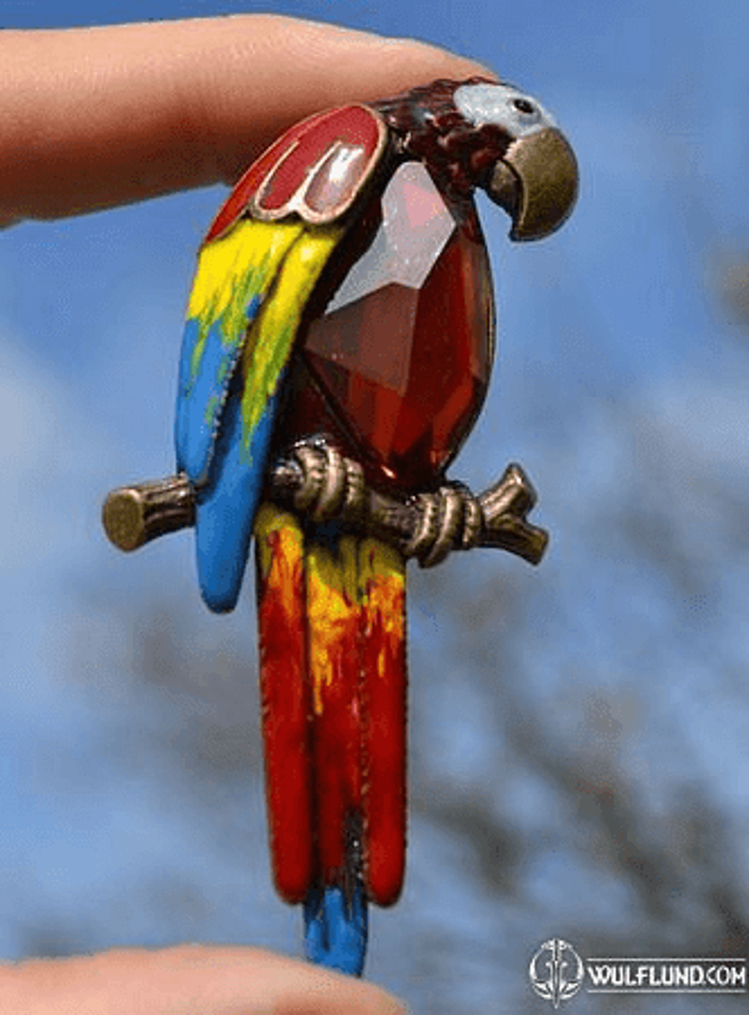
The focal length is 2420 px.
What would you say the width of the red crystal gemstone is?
approximately 14 mm

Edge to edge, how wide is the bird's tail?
approximately 11 mm

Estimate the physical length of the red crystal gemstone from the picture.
approximately 25 mm

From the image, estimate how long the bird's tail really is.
approximately 35 mm

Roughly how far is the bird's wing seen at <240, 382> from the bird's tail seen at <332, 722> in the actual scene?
approximately 28 mm

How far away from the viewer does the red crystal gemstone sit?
approximately 191 mm

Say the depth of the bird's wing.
approximately 190 mm

